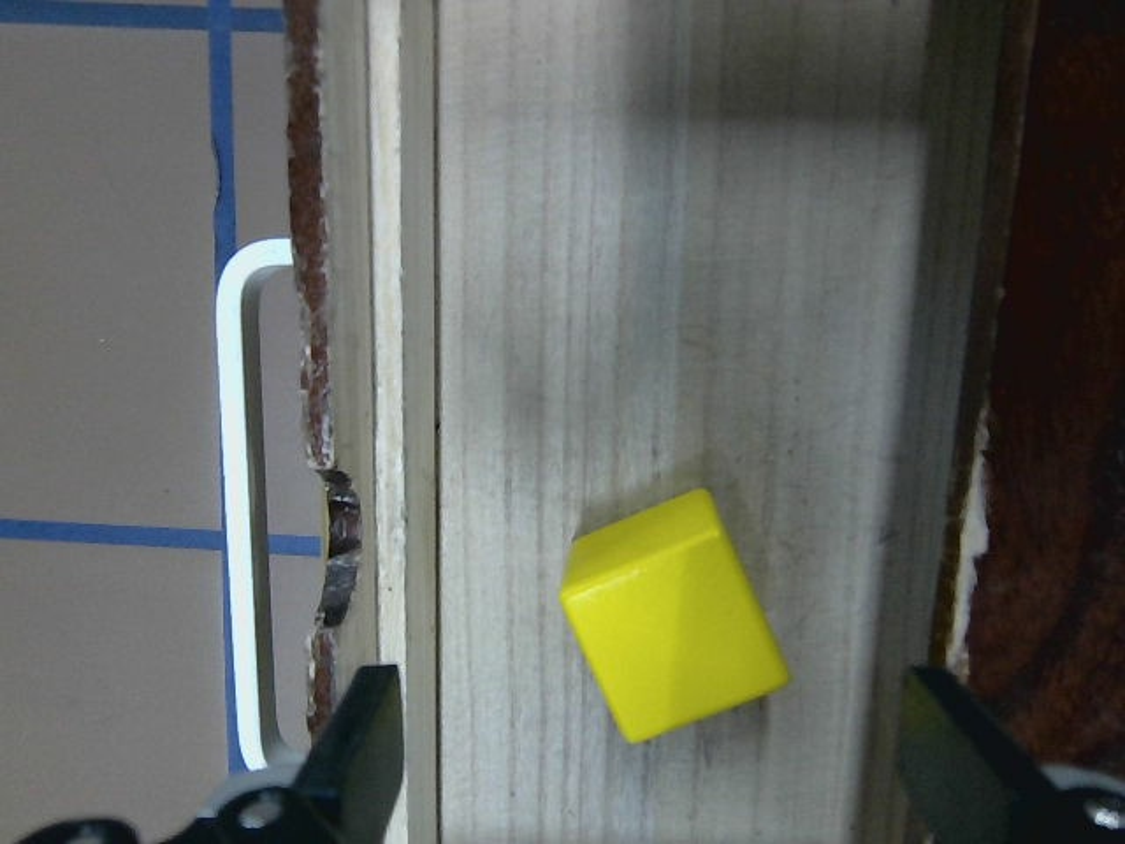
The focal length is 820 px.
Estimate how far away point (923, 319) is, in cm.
24.3
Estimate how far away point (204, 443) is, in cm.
39.3
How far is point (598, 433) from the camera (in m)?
0.255
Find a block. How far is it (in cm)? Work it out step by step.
Position in the image: (661, 607)
Edge pixels: (624, 521), (709, 714)
Span in the image = √((709 − 624)² + (714 − 521)²) = 211 px
Actual span ≈ 5.9 cm
Depth = focal length × actual span ÷ span in the image = 820 × 5.9 ÷ 211 = 22.9 cm
